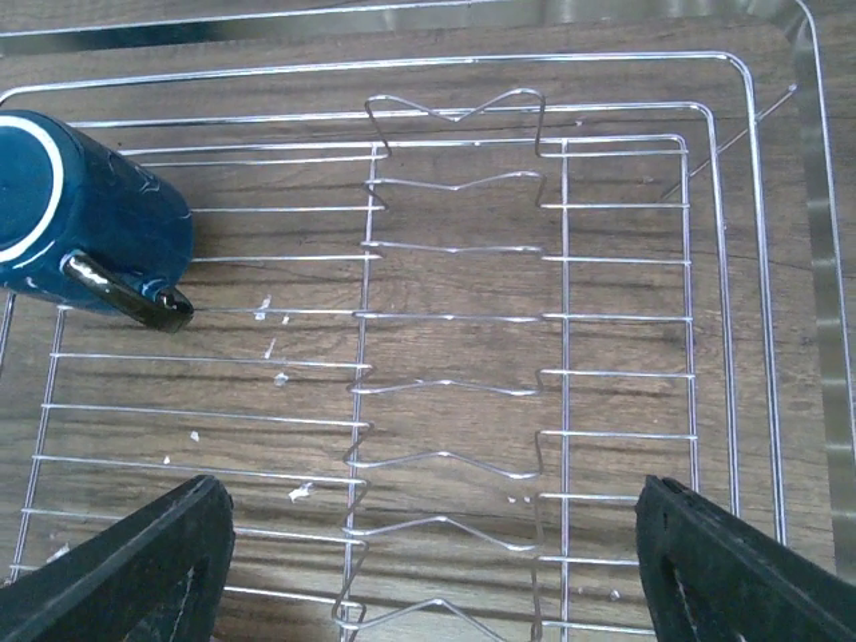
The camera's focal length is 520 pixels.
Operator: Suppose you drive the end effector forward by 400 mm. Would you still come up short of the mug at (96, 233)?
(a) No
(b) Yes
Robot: a
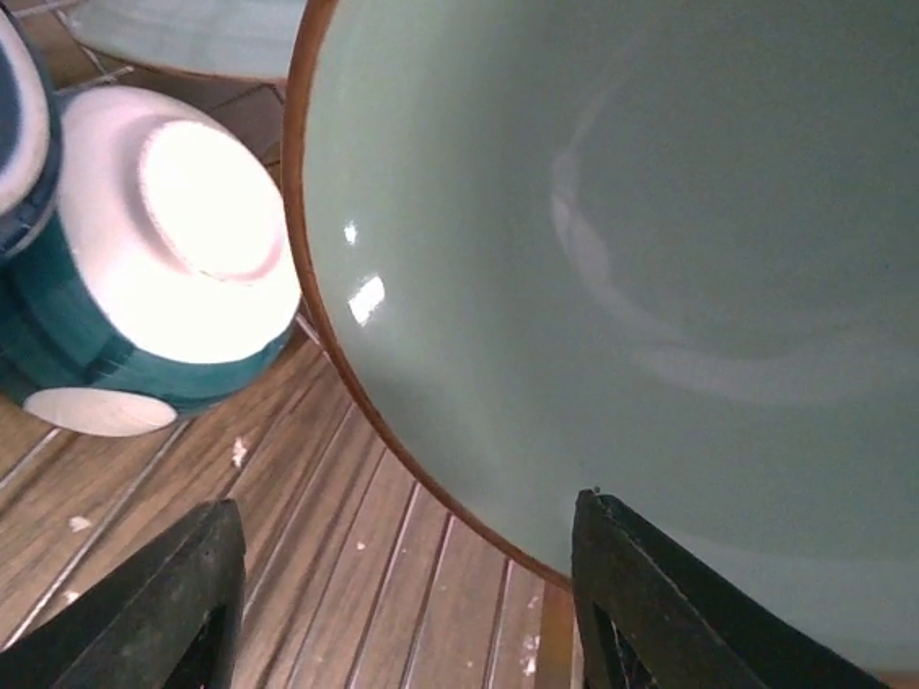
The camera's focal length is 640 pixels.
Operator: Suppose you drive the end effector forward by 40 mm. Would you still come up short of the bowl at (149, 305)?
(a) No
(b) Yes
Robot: b
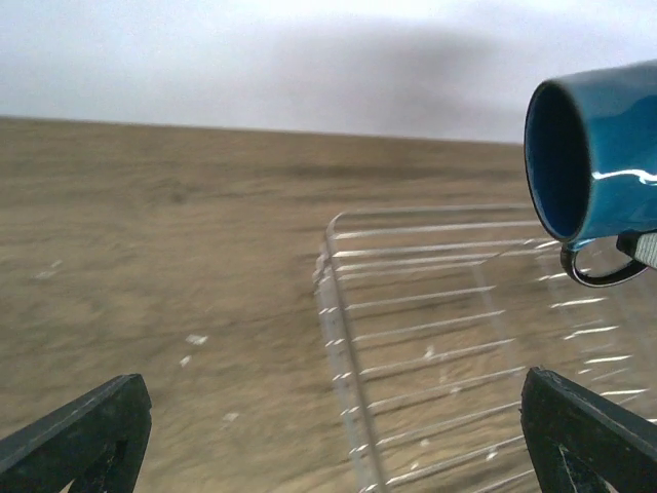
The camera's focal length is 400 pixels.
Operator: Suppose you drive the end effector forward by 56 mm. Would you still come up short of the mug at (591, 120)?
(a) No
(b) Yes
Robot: b
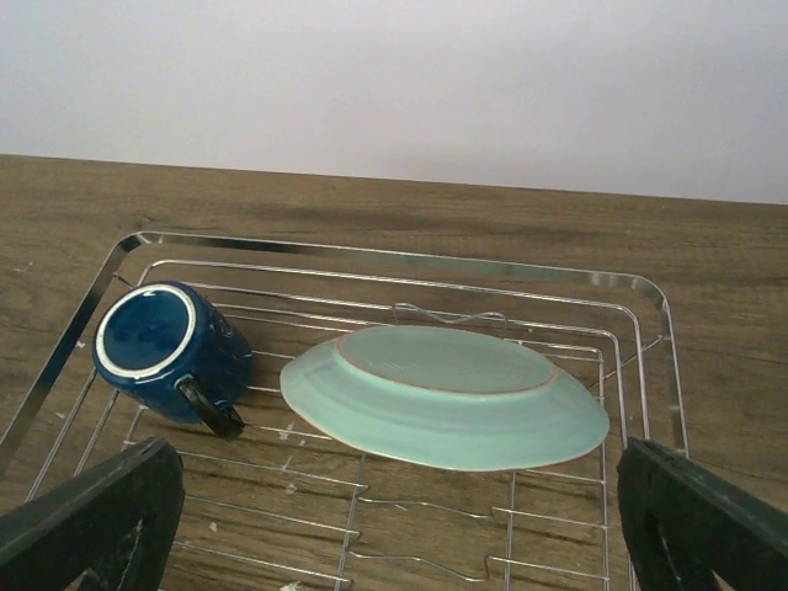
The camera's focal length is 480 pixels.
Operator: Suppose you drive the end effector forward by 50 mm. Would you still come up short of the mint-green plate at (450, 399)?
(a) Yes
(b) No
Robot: a
